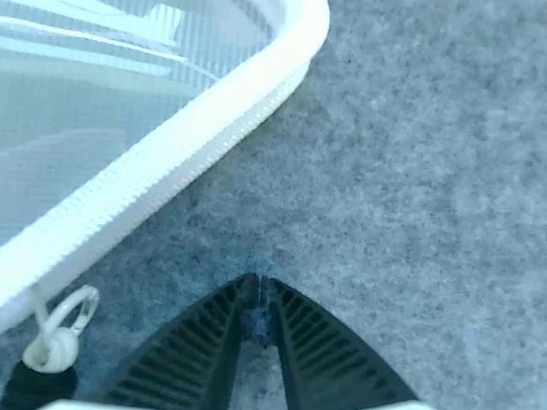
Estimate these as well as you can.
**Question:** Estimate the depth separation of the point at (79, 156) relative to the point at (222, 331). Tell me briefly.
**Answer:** Just about 1.2 in.

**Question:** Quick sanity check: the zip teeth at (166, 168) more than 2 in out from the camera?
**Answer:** Yes.

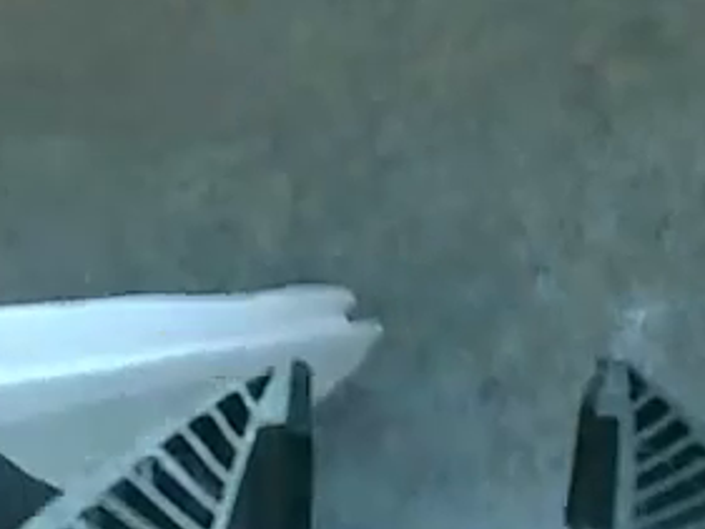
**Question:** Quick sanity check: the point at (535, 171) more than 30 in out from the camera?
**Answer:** No.

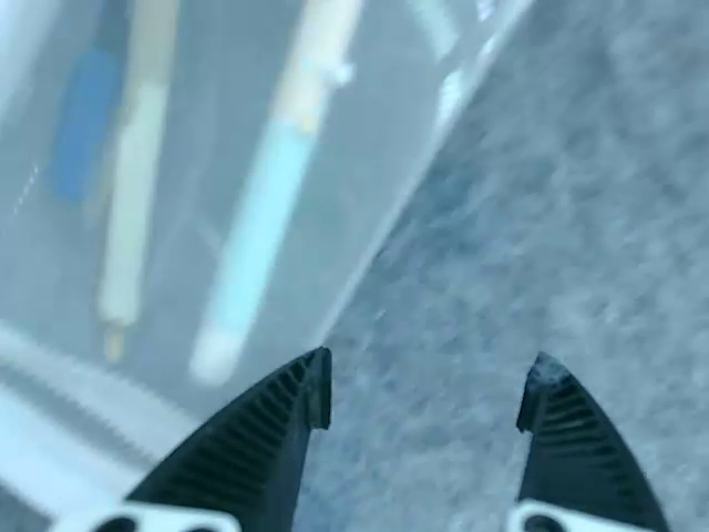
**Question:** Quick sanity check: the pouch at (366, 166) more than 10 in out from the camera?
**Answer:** No.

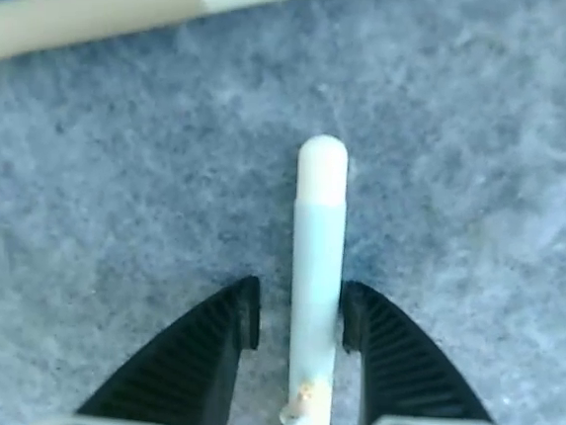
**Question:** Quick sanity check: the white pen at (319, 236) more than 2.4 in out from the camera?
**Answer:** Yes.

